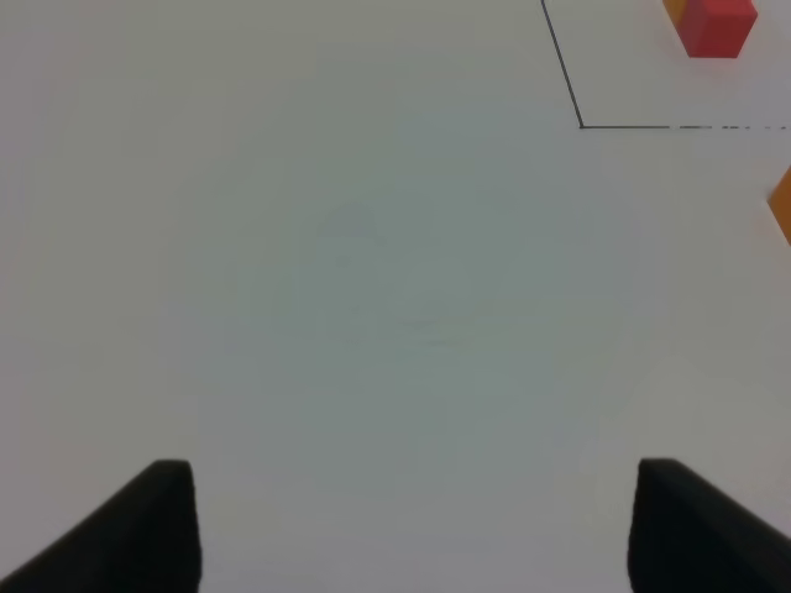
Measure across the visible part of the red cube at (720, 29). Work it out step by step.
True size ~ 5.6 cm
Edges: (679, 29), (750, 29)
Size in pixels = 750 - 679 = 71 px
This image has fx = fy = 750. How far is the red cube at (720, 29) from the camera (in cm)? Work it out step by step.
Distance from the camera = focal length * true size / size in pixels = 750 * 5.6 / 71 = 59.2 cm
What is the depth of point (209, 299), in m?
0.419
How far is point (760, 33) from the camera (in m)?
0.640
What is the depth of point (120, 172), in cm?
47.6
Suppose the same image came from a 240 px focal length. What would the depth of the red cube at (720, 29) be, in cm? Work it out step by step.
Distance from the camera = focal length * true size / size in pixels = 240 * 5.6 / 71 = 18.9 cm
